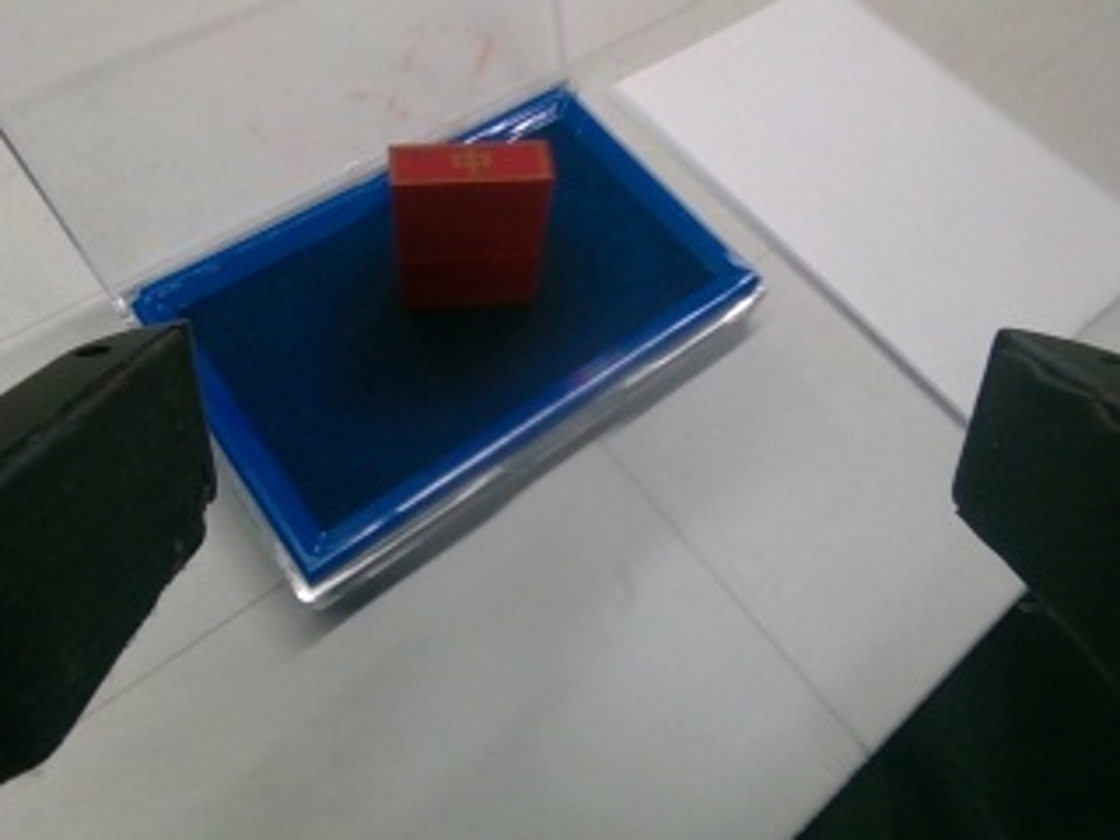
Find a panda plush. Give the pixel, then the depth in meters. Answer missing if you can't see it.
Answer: missing
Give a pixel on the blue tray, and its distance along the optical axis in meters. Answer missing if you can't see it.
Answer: (316, 421), 0.169 metres
